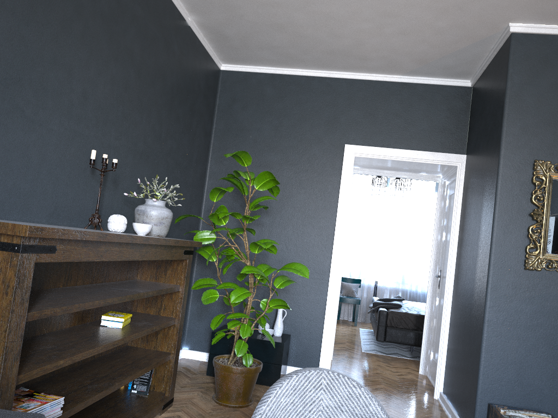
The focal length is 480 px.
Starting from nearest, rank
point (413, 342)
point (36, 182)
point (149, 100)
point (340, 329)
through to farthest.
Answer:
point (36, 182)
point (149, 100)
point (413, 342)
point (340, 329)

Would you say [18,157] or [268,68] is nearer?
[18,157]

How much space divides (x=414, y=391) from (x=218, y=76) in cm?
366

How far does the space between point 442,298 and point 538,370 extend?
70.5 inches

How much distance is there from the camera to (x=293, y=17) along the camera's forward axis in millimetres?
3778

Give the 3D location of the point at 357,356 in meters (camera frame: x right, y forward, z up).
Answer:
(0.95, 5.86, -1.70)

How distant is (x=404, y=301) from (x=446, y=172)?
2686mm

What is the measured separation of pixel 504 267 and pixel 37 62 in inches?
123

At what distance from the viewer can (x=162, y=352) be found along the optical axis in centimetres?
337

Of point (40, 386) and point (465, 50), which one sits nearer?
point (40, 386)

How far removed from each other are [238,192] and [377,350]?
3081 mm

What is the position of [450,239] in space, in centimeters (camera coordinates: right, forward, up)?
(160, 452, -22)

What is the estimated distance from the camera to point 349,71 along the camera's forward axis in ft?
15.5

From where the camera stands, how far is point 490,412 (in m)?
3.24

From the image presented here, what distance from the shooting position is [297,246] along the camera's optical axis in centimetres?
474

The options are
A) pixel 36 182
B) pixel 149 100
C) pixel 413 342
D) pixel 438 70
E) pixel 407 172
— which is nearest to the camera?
pixel 36 182

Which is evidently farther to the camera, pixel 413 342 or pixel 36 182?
pixel 413 342

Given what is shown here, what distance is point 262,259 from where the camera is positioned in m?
4.78

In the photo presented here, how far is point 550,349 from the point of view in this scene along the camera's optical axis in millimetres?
3287

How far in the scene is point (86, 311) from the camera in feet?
9.37

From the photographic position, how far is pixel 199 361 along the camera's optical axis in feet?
15.5

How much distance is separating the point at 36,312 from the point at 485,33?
11.6ft

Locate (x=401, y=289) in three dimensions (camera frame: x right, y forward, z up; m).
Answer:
(2.27, 8.91, -1.34)
